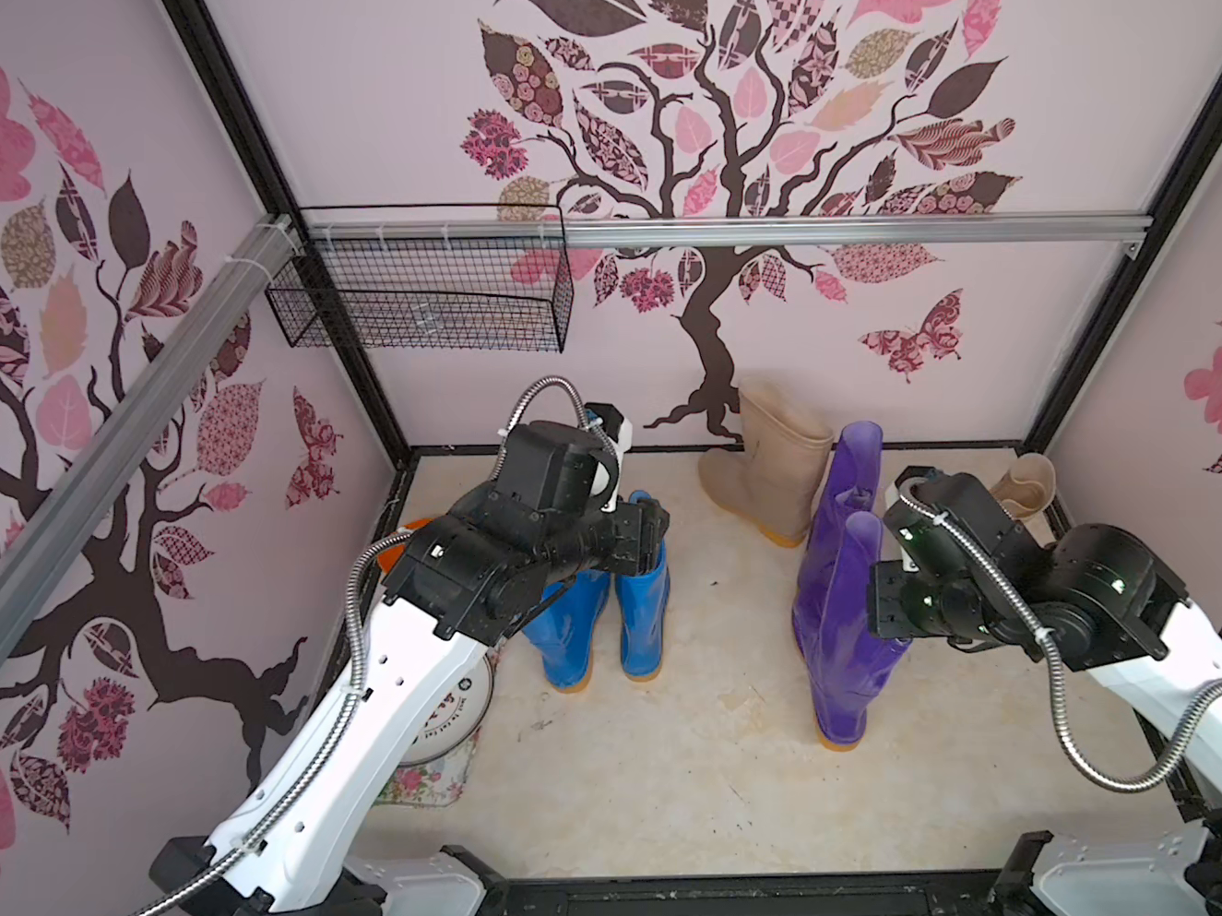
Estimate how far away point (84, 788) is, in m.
0.606
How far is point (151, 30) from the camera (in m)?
0.709
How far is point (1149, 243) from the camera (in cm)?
94.6
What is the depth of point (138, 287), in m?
0.684
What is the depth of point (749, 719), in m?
0.908
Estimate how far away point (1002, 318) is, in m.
1.101
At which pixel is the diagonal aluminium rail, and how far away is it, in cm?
(203, 338), 72.5 cm
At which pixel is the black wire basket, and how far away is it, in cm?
(414, 298), 123.6 cm
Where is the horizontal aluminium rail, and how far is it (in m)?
(384, 233), 0.919 m
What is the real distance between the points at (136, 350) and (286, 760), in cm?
53.3
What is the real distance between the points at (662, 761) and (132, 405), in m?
0.702
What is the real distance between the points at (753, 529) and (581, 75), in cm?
67.2
